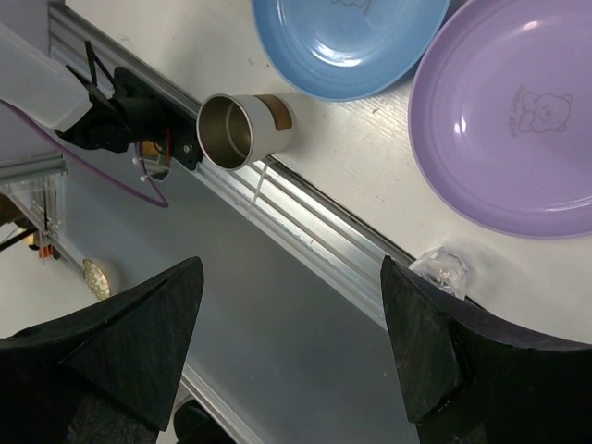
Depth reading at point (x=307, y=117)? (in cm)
Maybe 40.6 centimetres.
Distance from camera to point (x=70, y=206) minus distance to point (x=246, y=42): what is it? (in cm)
It's 39.3 centimetres farther away.
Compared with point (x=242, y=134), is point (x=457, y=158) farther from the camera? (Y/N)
N.
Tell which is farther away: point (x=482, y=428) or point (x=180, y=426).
Point (x=180, y=426) lies farther out.
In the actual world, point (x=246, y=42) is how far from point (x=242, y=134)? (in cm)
It's about 10.7 centimetres.
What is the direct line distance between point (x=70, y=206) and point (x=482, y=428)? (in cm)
Straight line: 93.3 centimetres.
